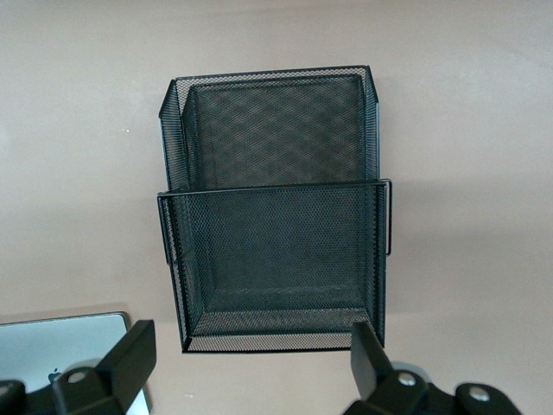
* **the point at [28, 318] observed depth (m):** 0.58
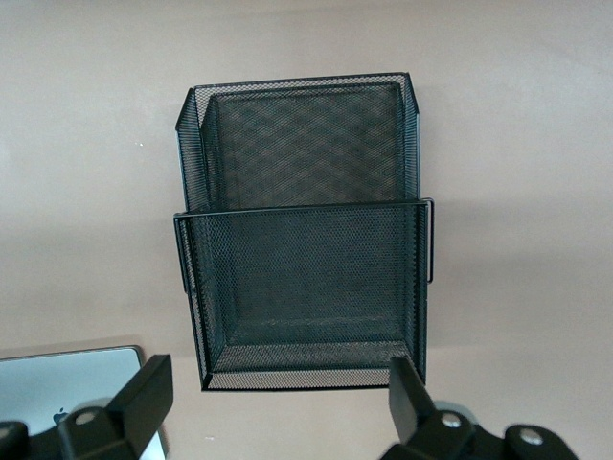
* **the point at [338, 142] observed depth (m):** 0.49
